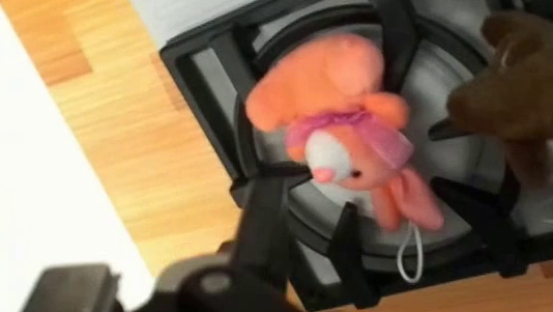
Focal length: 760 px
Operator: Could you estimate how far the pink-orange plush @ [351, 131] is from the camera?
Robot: 265 mm
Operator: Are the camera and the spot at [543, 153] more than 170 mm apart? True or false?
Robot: true
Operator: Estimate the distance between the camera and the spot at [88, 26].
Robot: 352 mm
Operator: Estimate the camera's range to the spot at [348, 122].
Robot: 267 mm
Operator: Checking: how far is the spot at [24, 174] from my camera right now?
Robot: 1236 mm
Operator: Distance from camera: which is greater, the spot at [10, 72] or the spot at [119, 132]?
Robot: the spot at [10, 72]
